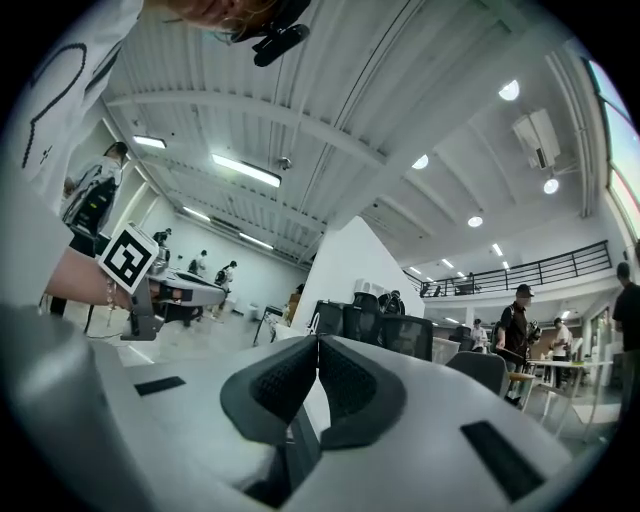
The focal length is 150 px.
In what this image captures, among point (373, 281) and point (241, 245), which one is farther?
point (241, 245)

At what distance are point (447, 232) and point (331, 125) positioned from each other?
6659 millimetres

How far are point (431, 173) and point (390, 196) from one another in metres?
1.77

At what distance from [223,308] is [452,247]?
29.046ft

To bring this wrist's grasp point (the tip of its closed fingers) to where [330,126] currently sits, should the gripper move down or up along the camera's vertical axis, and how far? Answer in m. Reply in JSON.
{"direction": "up", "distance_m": 1.413}

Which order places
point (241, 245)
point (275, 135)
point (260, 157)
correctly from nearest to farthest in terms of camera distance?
point (275, 135) < point (260, 157) < point (241, 245)

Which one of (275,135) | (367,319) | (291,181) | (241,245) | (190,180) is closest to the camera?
(367,319)

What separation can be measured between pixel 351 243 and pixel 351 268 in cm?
60.1

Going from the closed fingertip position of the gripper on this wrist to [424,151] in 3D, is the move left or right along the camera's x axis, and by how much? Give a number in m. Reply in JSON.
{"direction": "right", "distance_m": 0.899}

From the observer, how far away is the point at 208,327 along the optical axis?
2.71 meters

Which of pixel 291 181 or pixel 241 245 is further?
pixel 241 245

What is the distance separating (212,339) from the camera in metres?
2.28

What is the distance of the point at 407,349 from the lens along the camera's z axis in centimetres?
92.0

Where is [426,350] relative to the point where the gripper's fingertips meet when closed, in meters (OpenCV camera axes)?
(0.704, 0.559, 0.681)

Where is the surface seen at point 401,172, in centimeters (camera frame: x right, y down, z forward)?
(79.9, -85.8, 128.3)

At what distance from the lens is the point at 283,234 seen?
4322 millimetres

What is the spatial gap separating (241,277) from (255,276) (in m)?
0.48

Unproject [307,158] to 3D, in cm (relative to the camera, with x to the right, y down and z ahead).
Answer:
(-18.1, -130.1, 174.9)

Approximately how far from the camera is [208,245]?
4.51 meters

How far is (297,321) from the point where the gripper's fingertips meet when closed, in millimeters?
2357

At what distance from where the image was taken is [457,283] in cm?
481.5

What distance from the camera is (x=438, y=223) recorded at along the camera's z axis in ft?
18.45

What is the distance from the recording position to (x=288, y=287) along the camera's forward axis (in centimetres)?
504.0

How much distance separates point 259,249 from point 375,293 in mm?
3881

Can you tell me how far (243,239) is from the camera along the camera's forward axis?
4.85 metres

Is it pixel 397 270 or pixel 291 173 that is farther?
pixel 397 270

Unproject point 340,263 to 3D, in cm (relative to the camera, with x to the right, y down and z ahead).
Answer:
(38.4, 10.4, 301.4)
